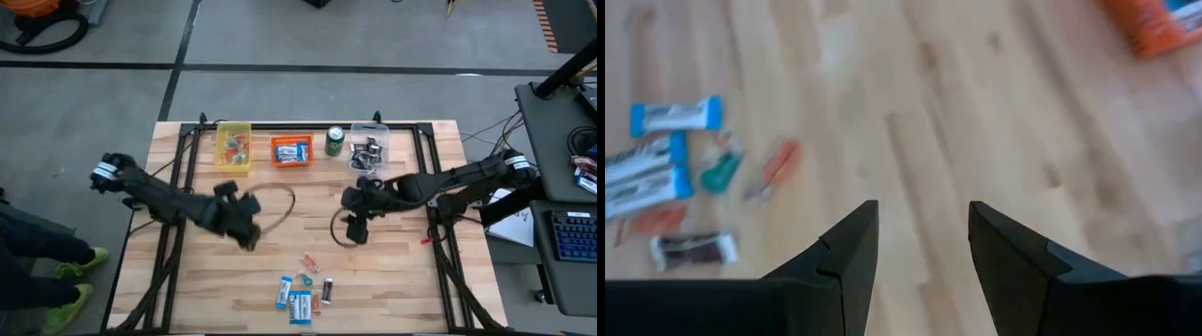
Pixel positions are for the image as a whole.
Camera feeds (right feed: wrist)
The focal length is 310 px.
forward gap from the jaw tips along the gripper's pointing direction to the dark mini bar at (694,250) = 4.9 inches
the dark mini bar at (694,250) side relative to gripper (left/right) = left
